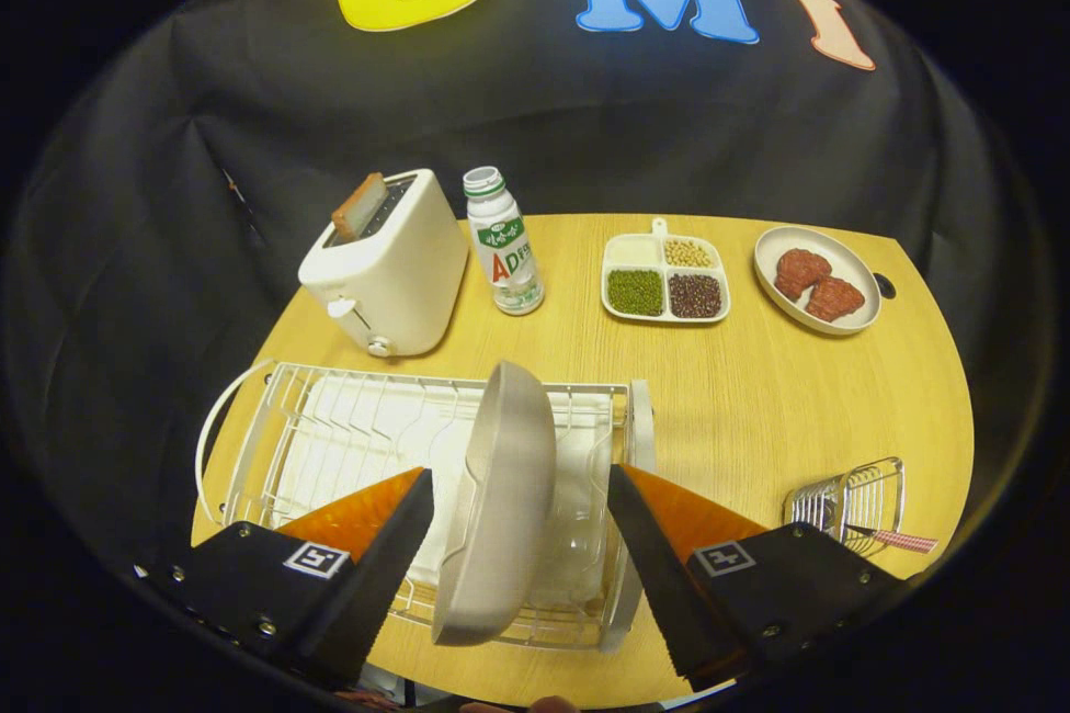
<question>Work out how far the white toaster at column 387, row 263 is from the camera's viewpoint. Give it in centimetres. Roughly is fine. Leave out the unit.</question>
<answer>31</answer>
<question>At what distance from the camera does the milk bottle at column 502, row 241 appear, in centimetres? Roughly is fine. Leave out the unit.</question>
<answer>34</answer>
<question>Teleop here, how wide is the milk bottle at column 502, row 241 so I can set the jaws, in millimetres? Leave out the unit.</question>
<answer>54</answer>
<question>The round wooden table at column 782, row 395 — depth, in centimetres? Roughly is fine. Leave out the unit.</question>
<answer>30</answer>
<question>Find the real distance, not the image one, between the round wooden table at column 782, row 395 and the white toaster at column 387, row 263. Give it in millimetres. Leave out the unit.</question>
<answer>418</answer>
